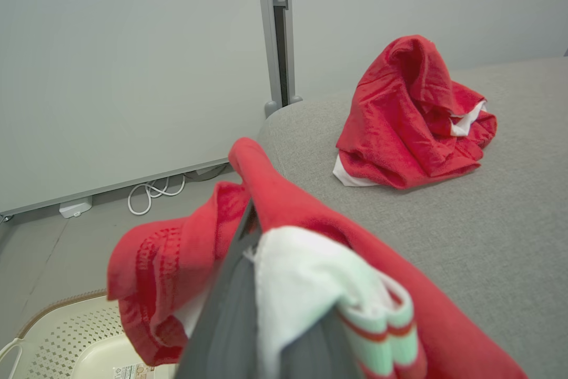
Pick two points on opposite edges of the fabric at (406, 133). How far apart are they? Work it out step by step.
Actual size ~ 14.0 cm
Edge pixels: (358, 82), (449, 178)
Apparent size = sqrt((449 - 358)**2 + (178 - 82)**2) = 132 px
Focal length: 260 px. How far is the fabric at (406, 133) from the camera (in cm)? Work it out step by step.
Distance = focal length * actual size / apparent size = 260 * 14.0 / 132 = 27.6 cm
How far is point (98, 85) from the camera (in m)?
0.632
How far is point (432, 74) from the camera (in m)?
0.239
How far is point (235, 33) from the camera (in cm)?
63.2
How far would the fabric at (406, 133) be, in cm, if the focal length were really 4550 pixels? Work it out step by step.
Distance = focal length * actual size / apparent size = 4550 * 14.0 / 132 = 482.6 cm
